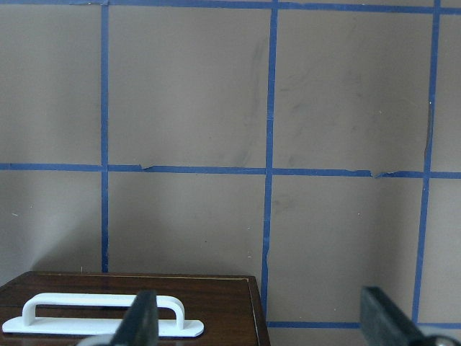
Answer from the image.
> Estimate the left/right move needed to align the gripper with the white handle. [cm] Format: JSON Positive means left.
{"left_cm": 16.7}
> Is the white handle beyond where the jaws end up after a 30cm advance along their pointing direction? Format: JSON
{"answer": false}
